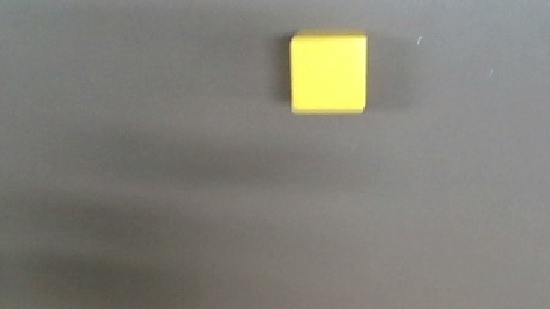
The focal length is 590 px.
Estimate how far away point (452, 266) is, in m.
0.481
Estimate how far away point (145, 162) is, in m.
0.472
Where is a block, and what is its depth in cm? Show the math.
Location: (329, 61)
Endpoints: (328, 32), (328, 112)
Size in the image = 112 - 32 = 80 px
True size ≈ 5.3 cm
Distance = focal length × true size / size in the image = 590 × 5.3 / 80 = 39.1 cm
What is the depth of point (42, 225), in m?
0.500
